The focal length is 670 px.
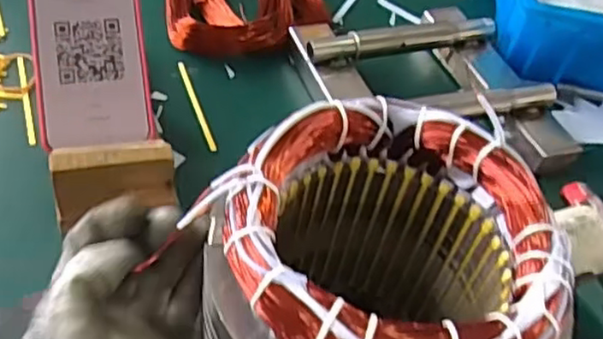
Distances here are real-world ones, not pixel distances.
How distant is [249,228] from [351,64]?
0.340 metres

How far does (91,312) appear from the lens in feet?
0.902

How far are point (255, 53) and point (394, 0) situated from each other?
6.82 inches

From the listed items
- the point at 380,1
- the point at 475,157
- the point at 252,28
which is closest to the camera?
the point at 475,157

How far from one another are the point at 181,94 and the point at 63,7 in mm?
123

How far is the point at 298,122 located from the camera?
0.971ft

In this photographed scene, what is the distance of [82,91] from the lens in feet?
1.544

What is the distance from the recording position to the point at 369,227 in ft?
1.217

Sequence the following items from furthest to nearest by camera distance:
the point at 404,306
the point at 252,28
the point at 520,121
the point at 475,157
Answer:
1. the point at 252,28
2. the point at 520,121
3. the point at 404,306
4. the point at 475,157

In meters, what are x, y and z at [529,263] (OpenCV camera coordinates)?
(0.091, 0.038, 0.280)

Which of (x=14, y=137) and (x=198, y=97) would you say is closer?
(x=14, y=137)

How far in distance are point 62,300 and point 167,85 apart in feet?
1.052

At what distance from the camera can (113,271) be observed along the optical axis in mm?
290

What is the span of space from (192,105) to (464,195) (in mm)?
288

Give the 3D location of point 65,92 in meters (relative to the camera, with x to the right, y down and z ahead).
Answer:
(-0.171, -0.055, 0.467)

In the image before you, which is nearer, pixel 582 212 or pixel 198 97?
pixel 582 212

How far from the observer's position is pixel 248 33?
0.618m

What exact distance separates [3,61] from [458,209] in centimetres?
41.6

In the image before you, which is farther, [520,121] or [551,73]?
[551,73]

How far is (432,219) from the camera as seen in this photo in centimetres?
34.5

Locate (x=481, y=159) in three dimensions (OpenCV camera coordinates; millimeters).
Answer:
(80, -5, 308)

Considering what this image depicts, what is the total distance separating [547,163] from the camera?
0.540m

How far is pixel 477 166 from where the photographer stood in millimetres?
309
